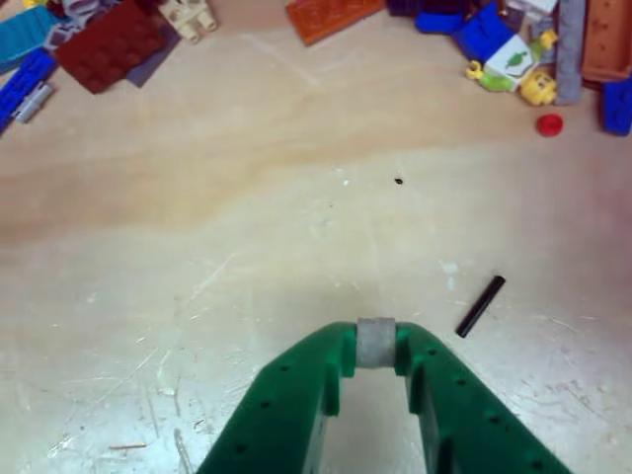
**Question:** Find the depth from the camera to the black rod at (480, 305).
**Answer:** 17.4 cm

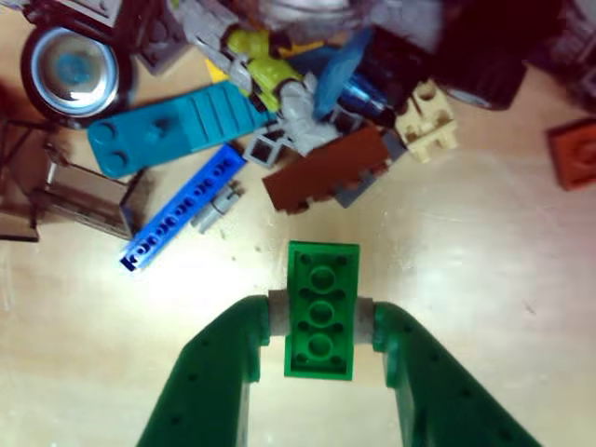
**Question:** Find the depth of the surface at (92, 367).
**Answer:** 17.0 cm

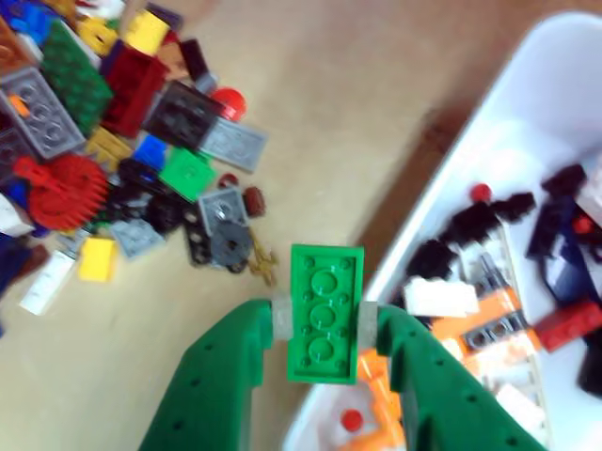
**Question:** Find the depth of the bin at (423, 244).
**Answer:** 13.0 cm

